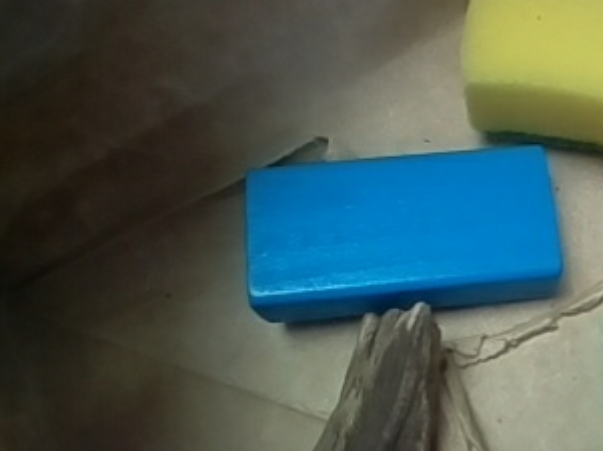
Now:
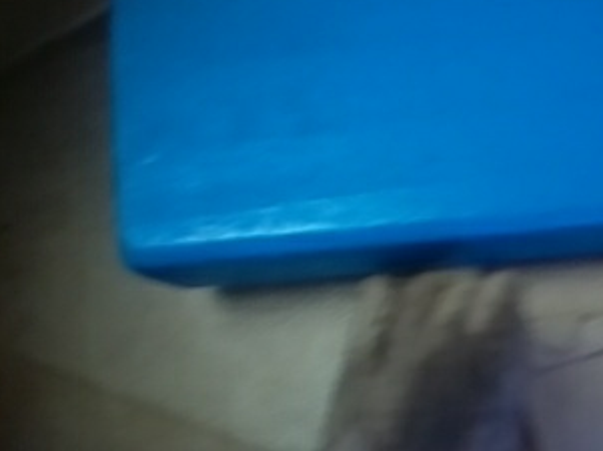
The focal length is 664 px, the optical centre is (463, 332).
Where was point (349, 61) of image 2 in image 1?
[357, 208]
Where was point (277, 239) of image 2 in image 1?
[322, 292]
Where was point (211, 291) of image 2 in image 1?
[283, 327]
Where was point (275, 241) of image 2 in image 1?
[321, 293]
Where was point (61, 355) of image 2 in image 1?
[197, 364]
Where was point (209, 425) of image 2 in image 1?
[279, 401]
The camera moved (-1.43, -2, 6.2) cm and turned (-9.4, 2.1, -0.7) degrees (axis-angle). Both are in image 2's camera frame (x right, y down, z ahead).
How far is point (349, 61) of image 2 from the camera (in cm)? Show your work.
In image 1: (357, 208)
Lens distortion: small
Without the rotation = (357, 208) rotated by (9.4, -2.1, 0.7) degrees = (329, 88)
Shift in y = 88 − 61 = 27 px
Pixels from centre = 88 − 332 = -244 px
Depth = (focal length × move down − pixels from centre × move ahead) / shift = (664 × (-2) − (-244) × 6.2) / 27 = (-1328 − (-1512.8)) / 27 = 184.8 / 27 = 6.8 cm
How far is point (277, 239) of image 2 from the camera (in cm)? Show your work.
In image 1: (322, 292)
Lens distortion: small
Without the rotation = (322, 292) rotated by (9.4, -2.1, 0.7) degrees = (294, 178)
Shift in y = 178 − 239 = -61 px
Pixels from centre = 178 − 332 = -154 px
Depth = (focal length × move down − pixels from centre × move ahead) / shift = (664 × (-2) − (-154) × 6.2) / (-61) = (-1328 − (-954.8)) / (-61) = -373.2 / (-61) = 6.1 cm
